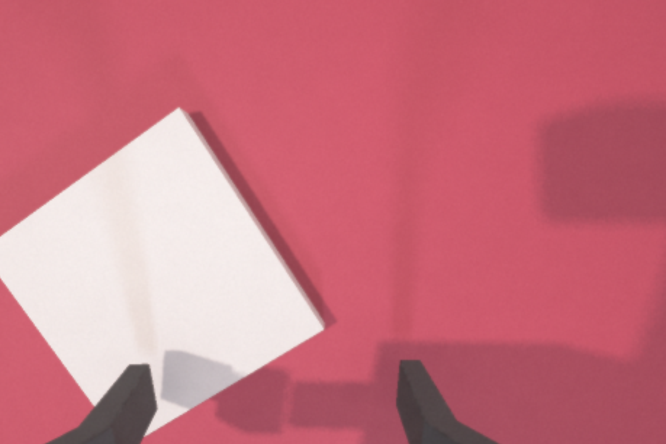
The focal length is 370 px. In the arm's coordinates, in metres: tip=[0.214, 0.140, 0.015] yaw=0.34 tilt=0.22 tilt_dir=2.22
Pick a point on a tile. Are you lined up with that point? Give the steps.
Tile: at (155, 273)
Spot straight below the gripper: (281, 367)
Error right in the image ~ -0.042 m
Error up in the image ~ 0.038 m
Image right, in the arm's axes = (cos(yaw), sin(yaw)) = (cos(0.34), sin(0.34)) = (0.943, 0.333)
Image up, in the arm's axes = (-sin(yaw), cos(yaw)) = (-0.333, 0.943)
Move = error right * image right + error up * image up = -0.042 * (0.943, 0.333) + 0.038 * (-0.333, 0.943) = (-0.052, 0.022) m
Target = tip + move = (0.214, 0.140) + (-0.052, 0.022) = (0.162, 0.162) m
Length of the move = sqrt((-0.052)**2 + 0.022**2) = 0.056 m
Lined up (within 0.02 m)? 0.056 >= 0.02, so no
